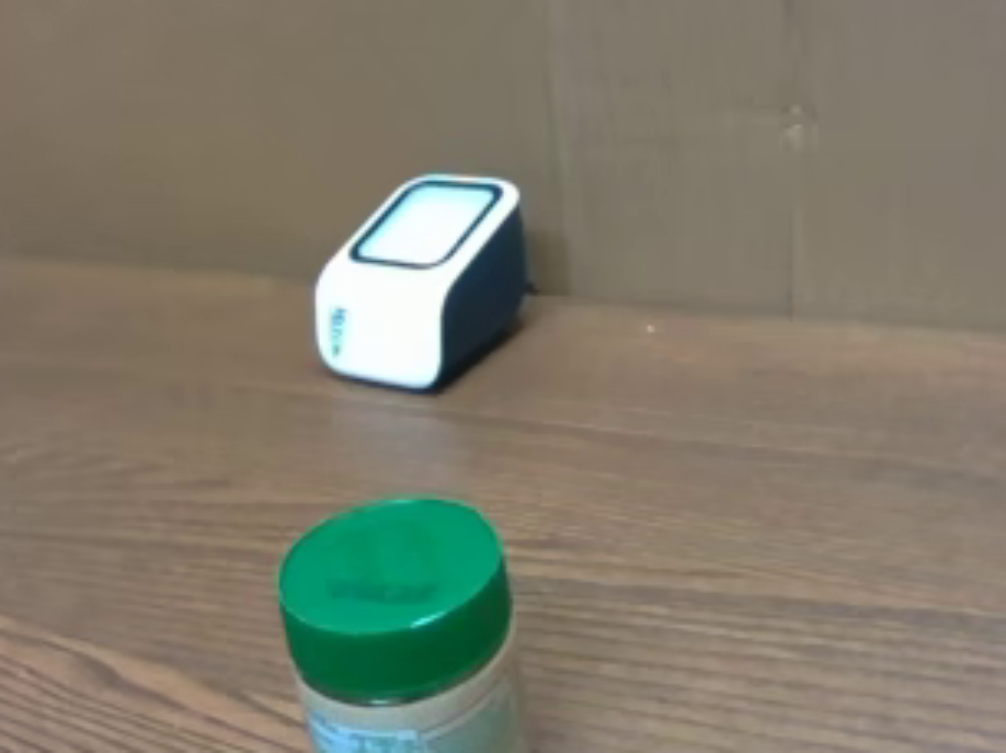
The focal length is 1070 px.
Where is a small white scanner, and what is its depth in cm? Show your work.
Pixel: (422, 287)
Endpoints: (317, 282), (527, 282)
Span in pixels = 527 − 317 = 210 px
Physical span ≈ 12.5 cm
Depth = focal length × physical span / span in pixels = 1070 × 12.5 / 210 = 63.7 cm
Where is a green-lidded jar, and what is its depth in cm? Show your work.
Pixel: (392, 573)
Endpoints: (300, 692), (513, 653)
Span in pixels = √((513 − 300)² + (692 − 653)²) = 217 px
Physical span ≈ 6.1 cm
Depth = focal length × physical span / span in pixels = 1070 × 6.1 / 217 = 30.1 cm
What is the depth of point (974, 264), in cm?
58.8
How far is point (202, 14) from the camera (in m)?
0.759
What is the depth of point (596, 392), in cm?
57.6
